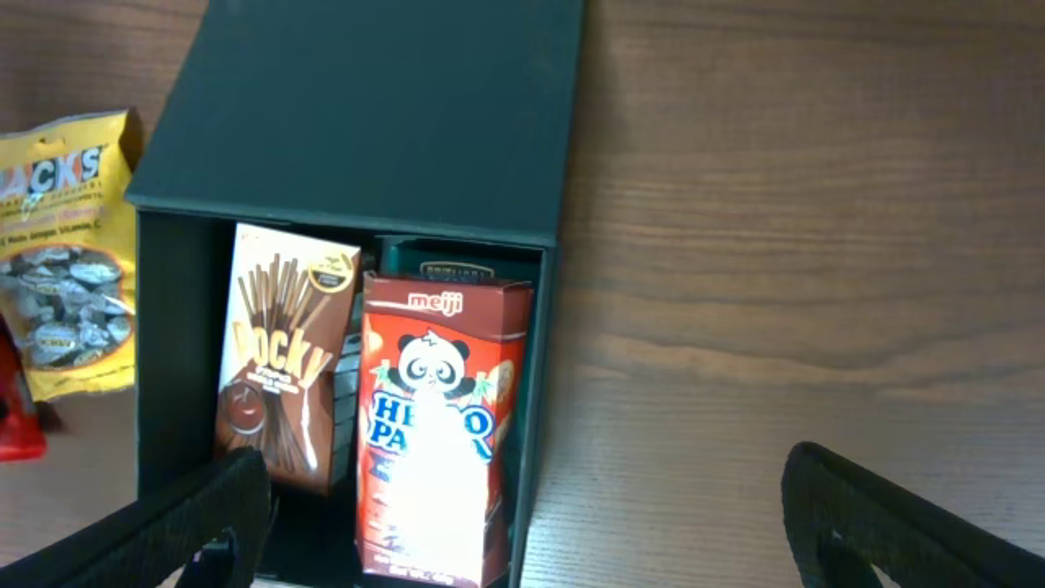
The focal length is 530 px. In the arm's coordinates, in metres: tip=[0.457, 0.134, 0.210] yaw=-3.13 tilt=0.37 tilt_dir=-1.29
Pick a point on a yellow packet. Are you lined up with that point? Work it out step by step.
Yellow packet: at (67, 160)
Where the gripper would land: (556, 323)
Gap right in the image ≈ -0.292 m
Gap up in the image ≈ 0.093 m
Image right, in the arm's axes = (cos(yaw), sin(yaw)) = (cos(-3.13), sin(-3.13)) = (-1.000, -0.012)
Image up, in the arm's axes = (-sin(yaw), cos(yaw)) = (0.012, -1.000)
Move = gap right × image right + gap up × image up = -0.292 × (-1.000, -0.012) + 0.093 × (0.012, -1.000) = (0.293, -0.089) m
New position = tip + move = (0.457, 0.134) + (0.293, -0.089) = (0.750, 0.045) m
Distance to move = √(0.293² + (-0.089)²) = 0.306 m
Lined up (within 0.02 m)? 0.306 ≥ 0.02, so no
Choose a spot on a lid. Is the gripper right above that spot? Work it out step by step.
Lid: at (368, 115)
Where the gripper would land: (556, 323)
Gap right in the image ≈ -0.089 m
Gap up in the image ≈ 0.106 m
Image right, in the arm's axes = (cos(yaw), sin(yaw)) = (cos(-3.13), sin(-3.13)) = (-1.000, -0.012)
Image up, in the arm's axes = (-sin(yaw), cos(yaw)) = (0.012, -1.000)
Move = gap right × image right + gap up × image up = -0.089 × (-1.000, -0.012) + 0.106 × (0.012, -1.000) = (0.090, -0.105) m
New position = tip + move = (0.457, 0.134) + (0.090, -0.105) = (0.547, 0.029) m
Distance to move = √(0.090² + (-0.105)²) = 0.138 m
Lined up (within 0.02 m)? 0.138 ≥ 0.02, so no
